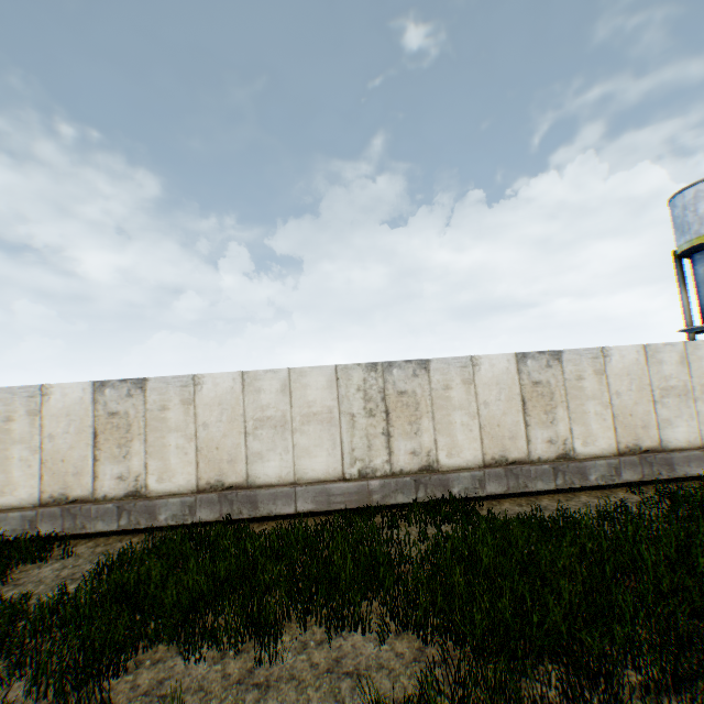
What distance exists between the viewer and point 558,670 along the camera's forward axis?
354 cm

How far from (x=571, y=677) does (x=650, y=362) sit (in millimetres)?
9371

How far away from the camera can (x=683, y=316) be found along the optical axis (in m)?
20.0

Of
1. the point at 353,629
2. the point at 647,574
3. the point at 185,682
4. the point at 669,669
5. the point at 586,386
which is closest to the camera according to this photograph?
the point at 669,669

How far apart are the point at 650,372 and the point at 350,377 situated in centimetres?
832

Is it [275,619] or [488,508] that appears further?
[488,508]

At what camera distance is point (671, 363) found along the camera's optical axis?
980 centimetres

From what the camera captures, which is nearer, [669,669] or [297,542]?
[669,669]

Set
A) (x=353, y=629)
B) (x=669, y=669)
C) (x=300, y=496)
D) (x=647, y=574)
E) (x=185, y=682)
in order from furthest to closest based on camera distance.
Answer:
(x=300, y=496), (x=647, y=574), (x=353, y=629), (x=185, y=682), (x=669, y=669)

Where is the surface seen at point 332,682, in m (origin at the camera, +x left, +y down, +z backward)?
(0.21, 3.58, -3.81)

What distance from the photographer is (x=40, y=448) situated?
340 inches

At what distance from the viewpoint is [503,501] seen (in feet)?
29.7

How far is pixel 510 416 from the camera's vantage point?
9.39 m

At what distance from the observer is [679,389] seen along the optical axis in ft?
31.9

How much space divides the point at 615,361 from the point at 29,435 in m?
15.4

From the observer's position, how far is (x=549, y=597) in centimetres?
437

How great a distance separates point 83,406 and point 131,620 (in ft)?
19.1

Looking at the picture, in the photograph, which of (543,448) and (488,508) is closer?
(488,508)

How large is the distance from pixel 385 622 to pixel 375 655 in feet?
1.20

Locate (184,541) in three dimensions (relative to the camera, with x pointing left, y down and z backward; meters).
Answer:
(3.39, 3.84, -7.12)

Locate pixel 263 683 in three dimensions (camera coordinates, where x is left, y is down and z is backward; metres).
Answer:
(0.97, 3.64, -3.86)

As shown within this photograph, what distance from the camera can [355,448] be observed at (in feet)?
29.8

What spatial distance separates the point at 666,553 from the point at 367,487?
18.6 feet
